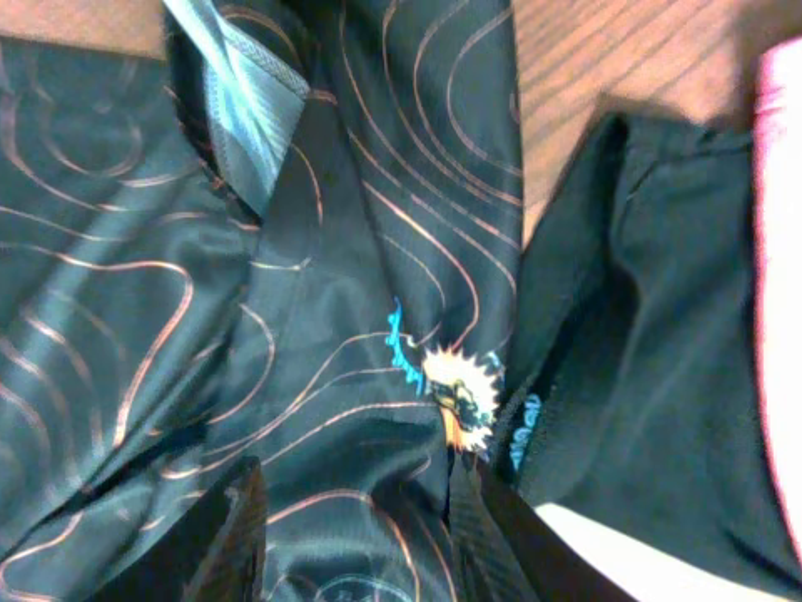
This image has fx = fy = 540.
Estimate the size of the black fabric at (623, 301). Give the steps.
Actual size ≈ 16.2 cm
Opposite edges: (600, 124), (655, 546)
Apparent size = √((655 − 600)² + (546 − 124)²) = 426 px
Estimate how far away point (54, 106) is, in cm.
19.8
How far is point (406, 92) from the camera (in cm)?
19.2
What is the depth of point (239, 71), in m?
0.187
